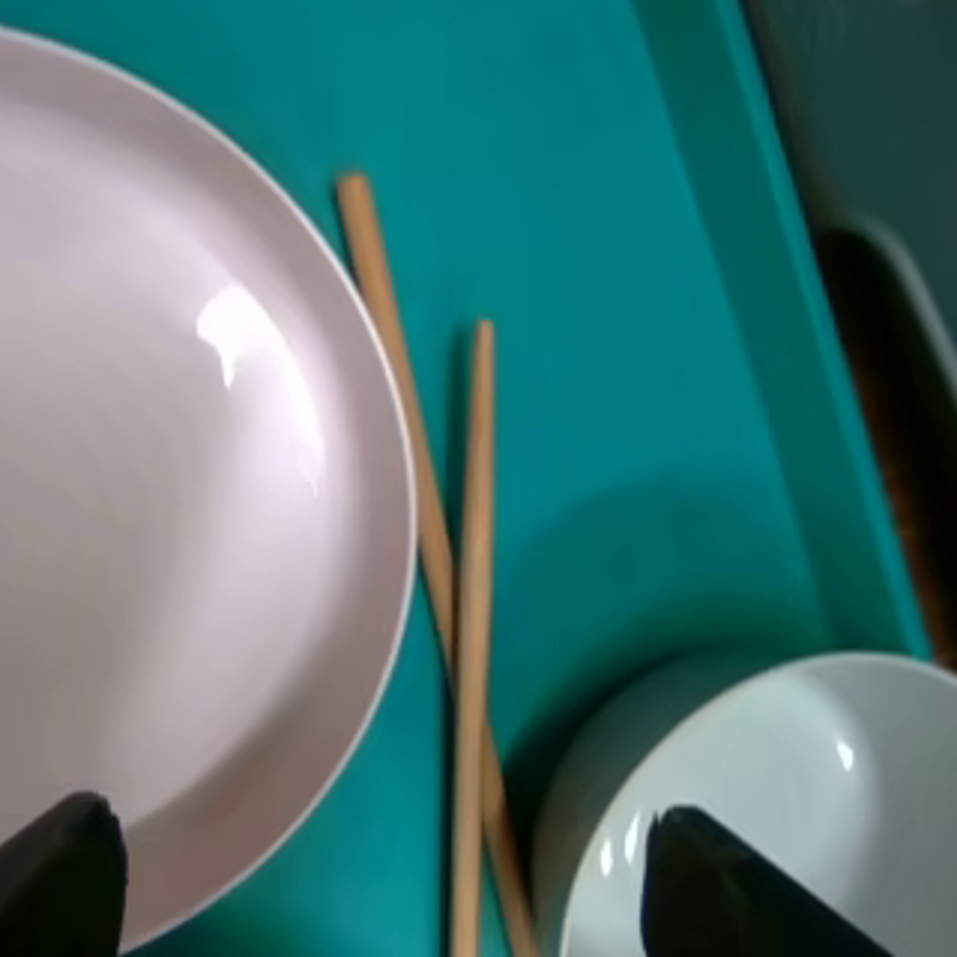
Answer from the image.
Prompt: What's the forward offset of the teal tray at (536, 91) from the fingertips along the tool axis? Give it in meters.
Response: 0.165

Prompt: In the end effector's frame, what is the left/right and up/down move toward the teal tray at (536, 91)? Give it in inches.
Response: right by 1.3, up by 2.3

